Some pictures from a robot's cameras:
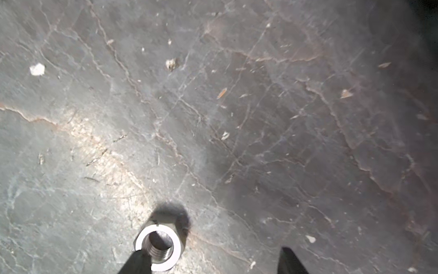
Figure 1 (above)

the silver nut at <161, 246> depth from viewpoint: 6.2 inches
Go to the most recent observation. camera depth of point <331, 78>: 5.7 inches
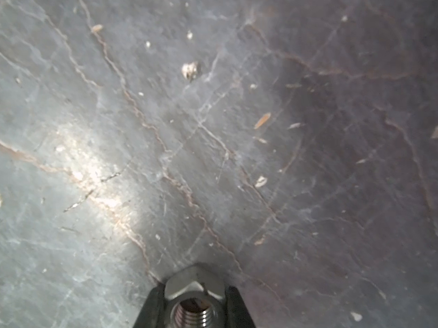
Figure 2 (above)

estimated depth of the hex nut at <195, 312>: 3.4 inches
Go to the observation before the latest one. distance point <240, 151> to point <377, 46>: 3.5 inches
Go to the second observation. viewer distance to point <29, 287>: 3.5 inches
